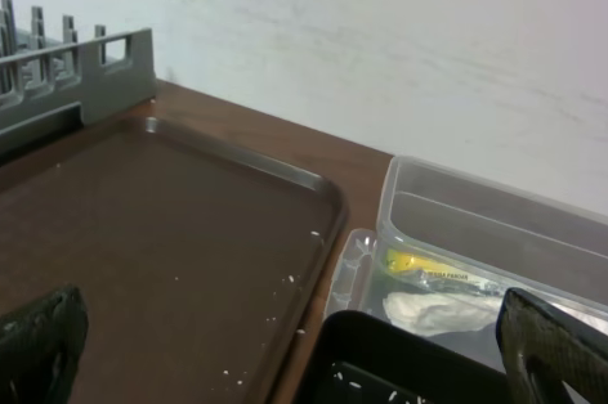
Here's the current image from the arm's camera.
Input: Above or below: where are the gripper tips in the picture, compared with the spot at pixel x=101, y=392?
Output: above
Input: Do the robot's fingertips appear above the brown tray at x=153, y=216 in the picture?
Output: no
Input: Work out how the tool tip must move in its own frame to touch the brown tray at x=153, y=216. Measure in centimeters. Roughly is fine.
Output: 12 to the left; 12 down; 26 forward
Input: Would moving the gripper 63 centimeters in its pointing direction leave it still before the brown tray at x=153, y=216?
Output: no
